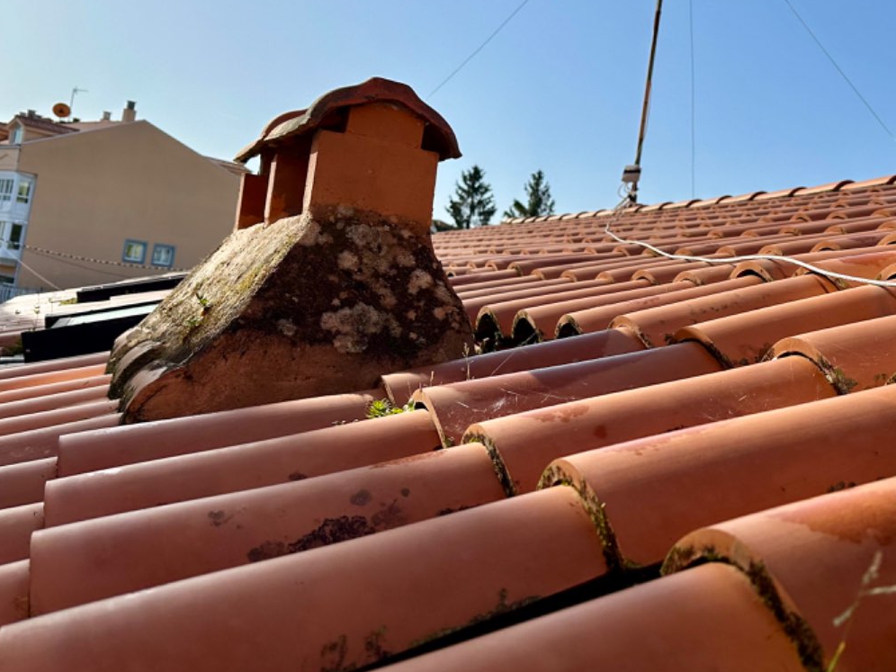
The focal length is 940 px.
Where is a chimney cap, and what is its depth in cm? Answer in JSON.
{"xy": [356, 97], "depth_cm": 192.7}
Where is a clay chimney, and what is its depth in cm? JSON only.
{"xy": [309, 267], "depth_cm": 183.8}
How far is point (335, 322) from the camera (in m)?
1.817
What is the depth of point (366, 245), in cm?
192.5
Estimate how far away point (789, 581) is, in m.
0.830
